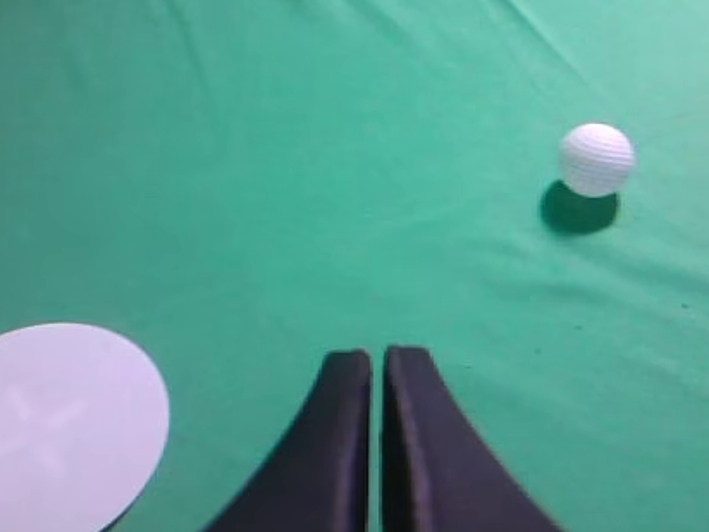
<question>What's the range from the camera to pixel (36, 269) in metres?</question>
<answer>Estimated at 0.472 metres.</answer>
<question>At what distance from the camera does pixel (272, 209) appear in metres?</question>
<answer>Its depth is about 0.485 metres.</answer>
<question>Now find how far pixel (252, 281) is from pixel (546, 529). Give it in metres.</question>
<answer>Approximately 0.382 metres.</answer>
<question>Which one is deeper in the image, pixel (546, 529) or pixel (252, 281)?</question>
<answer>Pixel (252, 281).</answer>
<question>What distance is pixel (277, 224) from the camera at in metres?</question>
<answer>Depth: 0.477 metres.</answer>
<question>Tell me the distance from the viewpoint to pixel (83, 365). Give it in metres.</question>
<answer>It's 0.422 metres away.</answer>
<question>What's the z-distance of pixel (90, 116) from the camera in metres?</question>
<answer>That's 0.551 metres.</answer>
